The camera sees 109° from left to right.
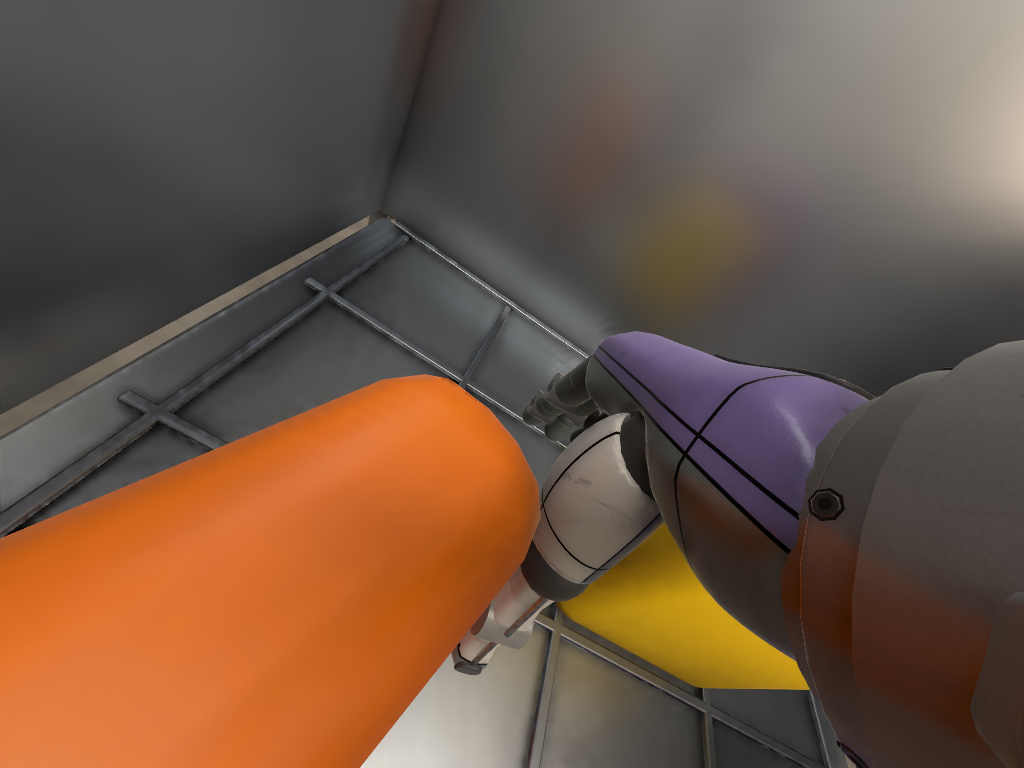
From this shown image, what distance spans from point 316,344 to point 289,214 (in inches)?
4.02

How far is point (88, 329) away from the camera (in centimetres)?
19.1

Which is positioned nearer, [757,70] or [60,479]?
[60,479]

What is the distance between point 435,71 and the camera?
1.066 feet

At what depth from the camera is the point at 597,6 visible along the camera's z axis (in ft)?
0.892

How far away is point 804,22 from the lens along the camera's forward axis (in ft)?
0.819

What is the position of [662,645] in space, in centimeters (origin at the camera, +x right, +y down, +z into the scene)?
(9.6, 16.6, 23.2)

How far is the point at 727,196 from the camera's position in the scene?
324 mm

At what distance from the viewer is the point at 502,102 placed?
326 mm

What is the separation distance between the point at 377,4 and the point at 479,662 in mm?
370

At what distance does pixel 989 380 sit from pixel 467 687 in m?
0.260

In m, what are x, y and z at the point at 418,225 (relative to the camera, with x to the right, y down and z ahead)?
(-0.109, -0.184, 0.424)

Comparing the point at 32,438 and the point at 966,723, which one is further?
the point at 32,438

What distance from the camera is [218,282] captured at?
0.257 meters

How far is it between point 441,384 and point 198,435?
0.704ft

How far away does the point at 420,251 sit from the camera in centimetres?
42.3

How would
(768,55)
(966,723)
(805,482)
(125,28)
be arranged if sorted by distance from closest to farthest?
(966,723)
(805,482)
(125,28)
(768,55)

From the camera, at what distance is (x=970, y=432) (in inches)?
1.36

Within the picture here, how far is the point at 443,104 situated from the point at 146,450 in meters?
0.355

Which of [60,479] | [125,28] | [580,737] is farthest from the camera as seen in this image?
[580,737]

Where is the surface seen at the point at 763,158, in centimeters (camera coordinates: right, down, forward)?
(20.8, -18.6, 30.1)

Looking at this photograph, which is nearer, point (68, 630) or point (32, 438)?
point (68, 630)

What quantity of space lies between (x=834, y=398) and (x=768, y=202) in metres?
0.350
